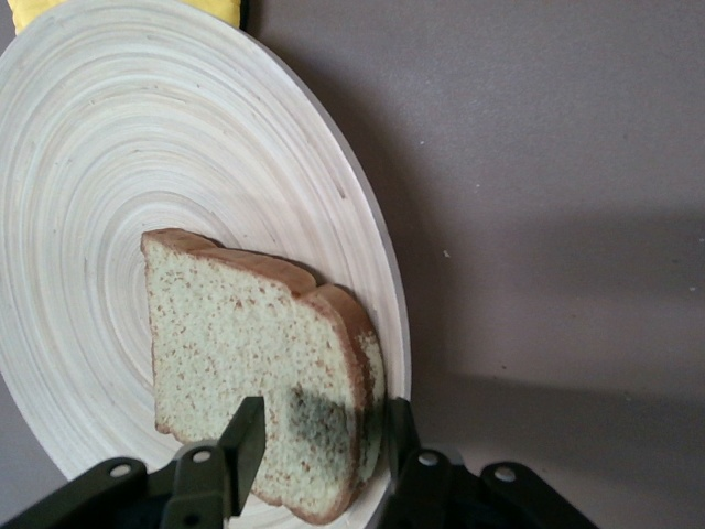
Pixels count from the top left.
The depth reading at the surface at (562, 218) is 16 centimetres.
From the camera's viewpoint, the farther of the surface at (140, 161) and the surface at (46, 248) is the surface at (46, 248).
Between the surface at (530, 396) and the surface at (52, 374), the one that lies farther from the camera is the surface at (52, 374).
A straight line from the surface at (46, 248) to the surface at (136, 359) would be 9 centimetres long.
